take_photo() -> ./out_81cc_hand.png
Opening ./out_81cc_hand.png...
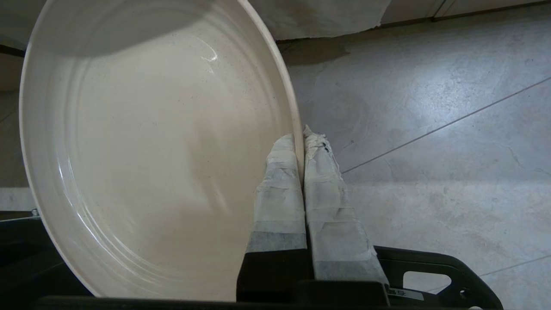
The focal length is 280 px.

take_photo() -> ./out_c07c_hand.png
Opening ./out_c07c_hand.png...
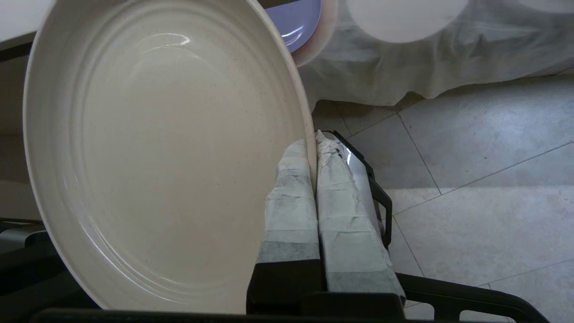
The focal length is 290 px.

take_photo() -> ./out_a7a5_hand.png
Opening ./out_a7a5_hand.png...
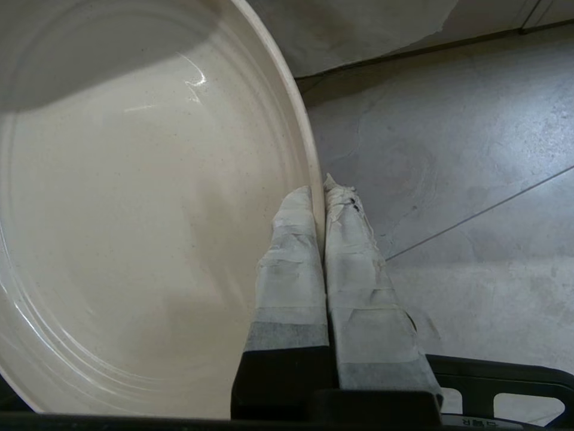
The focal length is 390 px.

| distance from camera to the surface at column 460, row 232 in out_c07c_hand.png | 98.7 centimeters |
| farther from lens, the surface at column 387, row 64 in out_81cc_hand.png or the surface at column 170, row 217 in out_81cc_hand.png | the surface at column 387, row 64 in out_81cc_hand.png |
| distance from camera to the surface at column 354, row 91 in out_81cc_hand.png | 63.6 centimeters |
